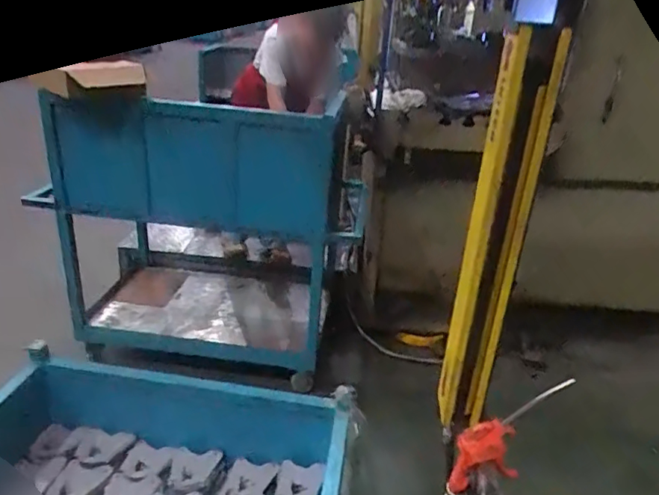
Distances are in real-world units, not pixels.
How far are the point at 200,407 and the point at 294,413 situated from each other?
0.946ft

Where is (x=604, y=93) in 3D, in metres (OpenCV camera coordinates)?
(1.256, -0.706, 2.418)

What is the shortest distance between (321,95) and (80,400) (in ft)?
5.631

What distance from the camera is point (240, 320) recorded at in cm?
241.8

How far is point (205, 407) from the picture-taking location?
1595 mm

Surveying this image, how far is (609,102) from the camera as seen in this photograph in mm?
2440

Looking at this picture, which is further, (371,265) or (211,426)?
(371,265)

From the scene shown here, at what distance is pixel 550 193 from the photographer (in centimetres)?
262.8

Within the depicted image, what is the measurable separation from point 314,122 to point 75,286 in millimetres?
1377

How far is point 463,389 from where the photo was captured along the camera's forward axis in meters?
0.692

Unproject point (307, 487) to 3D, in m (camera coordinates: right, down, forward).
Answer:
(-0.062, 0.680, 1.497)

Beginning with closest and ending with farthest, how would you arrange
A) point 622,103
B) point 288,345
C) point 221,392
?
1. point 221,392
2. point 288,345
3. point 622,103

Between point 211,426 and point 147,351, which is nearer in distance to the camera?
point 211,426

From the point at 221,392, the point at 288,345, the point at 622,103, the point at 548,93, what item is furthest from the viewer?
the point at 622,103

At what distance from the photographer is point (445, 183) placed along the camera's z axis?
254.0 cm

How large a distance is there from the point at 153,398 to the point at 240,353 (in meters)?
0.599

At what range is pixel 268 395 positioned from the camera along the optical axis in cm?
155.7

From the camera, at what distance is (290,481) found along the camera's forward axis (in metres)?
1.513

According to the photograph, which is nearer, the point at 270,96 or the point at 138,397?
the point at 138,397

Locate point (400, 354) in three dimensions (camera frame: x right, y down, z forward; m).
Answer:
(0.331, 0.499, 2.475)

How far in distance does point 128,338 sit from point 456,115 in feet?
5.790

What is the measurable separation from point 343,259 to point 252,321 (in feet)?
2.253

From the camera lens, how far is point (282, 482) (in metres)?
1.521
